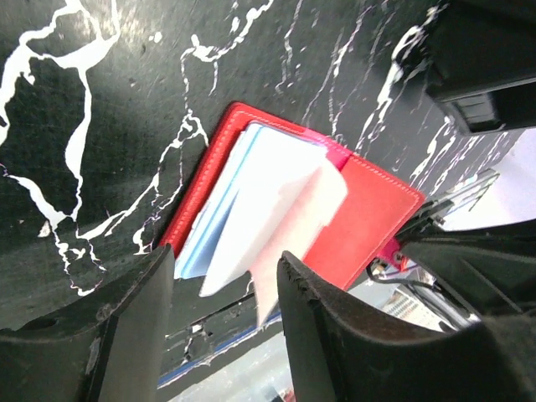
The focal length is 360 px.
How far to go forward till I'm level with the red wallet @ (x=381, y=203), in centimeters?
6.7 centimeters.
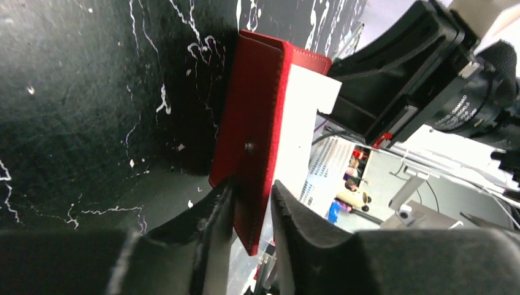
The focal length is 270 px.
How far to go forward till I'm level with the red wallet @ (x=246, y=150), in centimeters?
0.8 centimeters.
